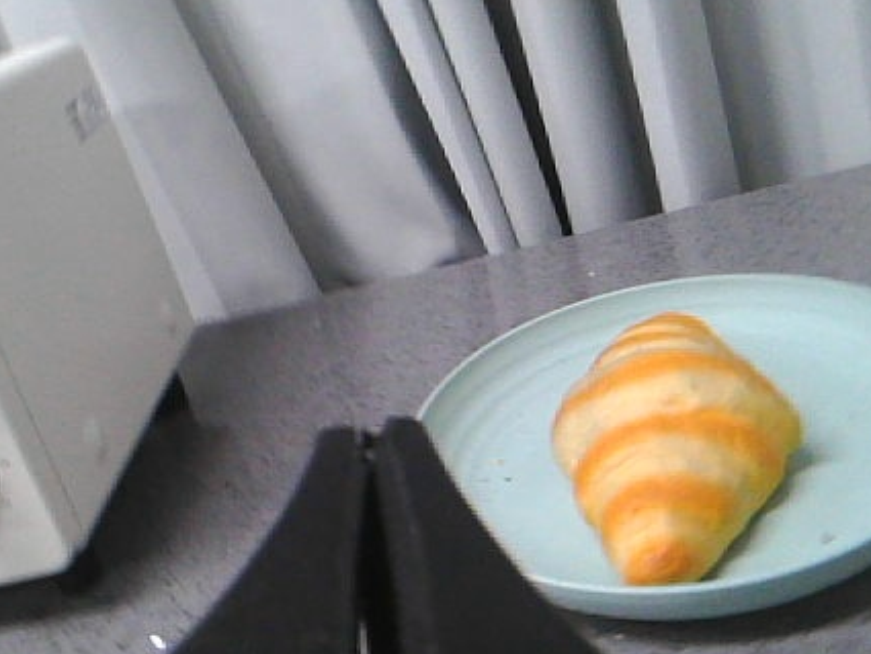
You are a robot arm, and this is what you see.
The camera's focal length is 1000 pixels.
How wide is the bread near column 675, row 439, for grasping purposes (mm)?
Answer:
73 mm
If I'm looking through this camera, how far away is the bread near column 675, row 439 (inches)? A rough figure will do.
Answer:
13 in
